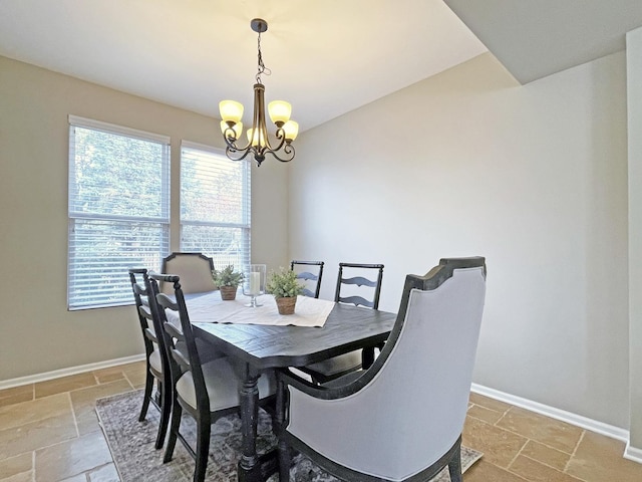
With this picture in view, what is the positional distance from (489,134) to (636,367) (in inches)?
71.9

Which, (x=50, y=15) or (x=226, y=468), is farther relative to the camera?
(x=50, y=15)

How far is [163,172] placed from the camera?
141 inches

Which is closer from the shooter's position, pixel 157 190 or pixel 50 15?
pixel 50 15

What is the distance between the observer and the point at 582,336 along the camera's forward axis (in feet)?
7.16

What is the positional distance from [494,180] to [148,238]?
3.41 m

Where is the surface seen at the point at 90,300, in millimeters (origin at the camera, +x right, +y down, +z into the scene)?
(-2256, 585, 3160)

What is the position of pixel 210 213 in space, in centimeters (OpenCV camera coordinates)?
(-136, -34, 396)

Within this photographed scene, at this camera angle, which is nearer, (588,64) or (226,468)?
(226,468)

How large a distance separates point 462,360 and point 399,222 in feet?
7.23

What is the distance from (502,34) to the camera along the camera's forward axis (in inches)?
74.6

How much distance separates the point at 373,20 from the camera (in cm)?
227

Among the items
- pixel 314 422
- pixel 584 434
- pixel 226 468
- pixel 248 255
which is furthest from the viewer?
pixel 248 255

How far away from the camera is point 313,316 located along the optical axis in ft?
6.17

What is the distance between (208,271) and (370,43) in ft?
8.00

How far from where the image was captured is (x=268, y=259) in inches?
178

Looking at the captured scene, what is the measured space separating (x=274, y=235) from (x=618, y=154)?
3.63 m

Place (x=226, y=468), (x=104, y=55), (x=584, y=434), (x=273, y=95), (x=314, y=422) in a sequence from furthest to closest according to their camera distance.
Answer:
(x=273, y=95) > (x=104, y=55) > (x=584, y=434) > (x=226, y=468) > (x=314, y=422)

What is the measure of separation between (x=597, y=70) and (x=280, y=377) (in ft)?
8.95

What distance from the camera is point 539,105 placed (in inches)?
93.4

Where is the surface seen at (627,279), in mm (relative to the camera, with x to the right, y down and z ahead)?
(1917, 242, 2018)

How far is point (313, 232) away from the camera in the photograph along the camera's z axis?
169 inches

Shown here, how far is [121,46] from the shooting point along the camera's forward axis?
8.48 feet
